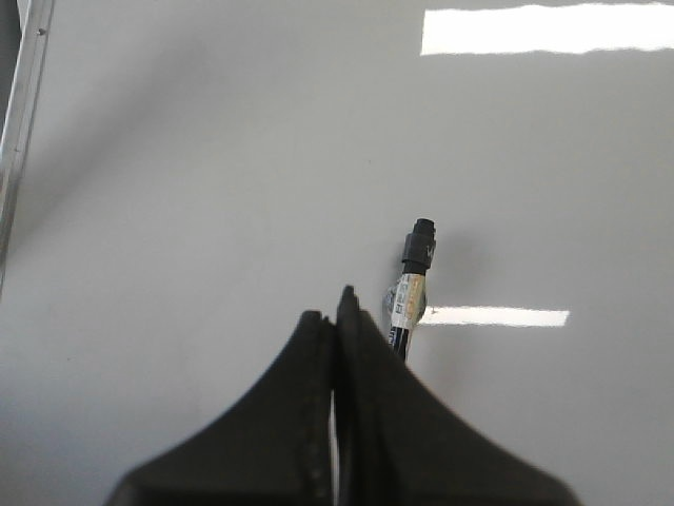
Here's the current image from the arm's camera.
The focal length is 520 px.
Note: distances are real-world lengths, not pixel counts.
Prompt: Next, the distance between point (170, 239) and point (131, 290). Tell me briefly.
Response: Looks like 5 centimeters.

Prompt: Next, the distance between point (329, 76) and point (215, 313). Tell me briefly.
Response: Looks like 21 centimeters.

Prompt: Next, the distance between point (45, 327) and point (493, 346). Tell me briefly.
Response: Looks like 33 centimeters.

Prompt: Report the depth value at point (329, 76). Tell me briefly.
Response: It's 42 centimeters away.

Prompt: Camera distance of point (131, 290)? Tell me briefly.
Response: About 39 centimeters from the camera.

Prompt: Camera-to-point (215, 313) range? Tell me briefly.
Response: 38 centimeters.

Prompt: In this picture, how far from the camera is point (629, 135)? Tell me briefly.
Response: It's about 40 centimeters away.

